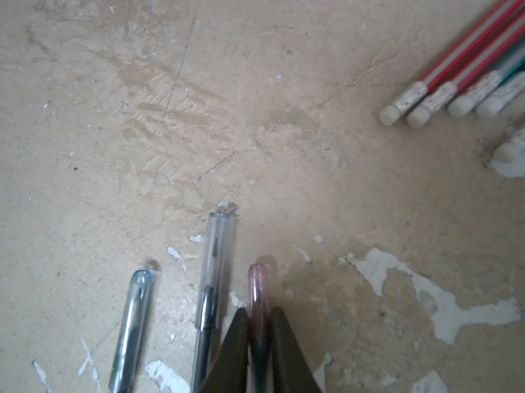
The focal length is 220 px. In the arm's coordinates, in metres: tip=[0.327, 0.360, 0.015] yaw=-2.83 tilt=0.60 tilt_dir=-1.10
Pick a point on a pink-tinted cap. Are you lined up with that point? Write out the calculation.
Pink-tinted cap: pixel (257, 282)
Where the gripper would land if it went straight down: (259, 321)
Offset right in the picture ~ -0.001 m
Offset up in the picture ~ 0.015 m
Picture right, in the arm's axes = (cos(yaw), sin(yaw)) = (cos(-2.83), sin(-2.83)) = (-0.952, -0.307)
Picture up, in the arm's axes = (-sin(yaw), cos(yaw)) = (0.307, -0.952)
Move = offset right * picture right + offset up * picture up = -0.001 * (-0.952, -0.307) + 0.015 * (0.307, -0.952) = (0.006, -0.014) m
New position = tip + move = (0.327, 0.360) + (0.006, -0.014) = (0.333, 0.346) m
Distance to move = sqrt(0.006**2 + (-0.014)**2) = 0.015 m
Lined up (within 0.02 m)? 0.015 < 0.02, so yes
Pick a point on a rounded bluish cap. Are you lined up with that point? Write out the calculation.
Rounded bluish cap: pixel (137, 299)
Where the gripper would land if it went straight down: (259, 321)
Offset right in the picture ~ -0.056 m
Offset up in the picture ~ 0.006 m
Picture right, in the arm's axes = (cos(yaw), sin(yaw)) = (cos(-2.83), sin(-2.83)) = (-0.952, -0.307)
Picture up, in the arm's axes = (-sin(yaw), cos(yaw)) = (0.307, -0.952)
Move = offset right * picture right + offset up * picture up = -0.056 * (-0.952, -0.307) + 0.006 * (0.307, -0.952) = (0.055, 0.011) m
New position = tip + move = (0.327, 0.360) + (0.055, 0.011) = (0.382, 0.371) m
Distance to move = sqrt(0.055**2 + 0.011**2) = 0.056 m
Lined up (within 0.02 m)? 0.056 >= 0.02, so no
